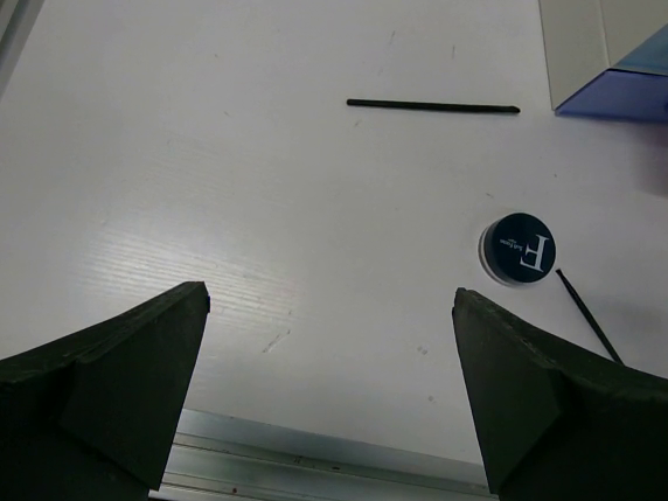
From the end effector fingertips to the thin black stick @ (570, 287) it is 0.358 m.
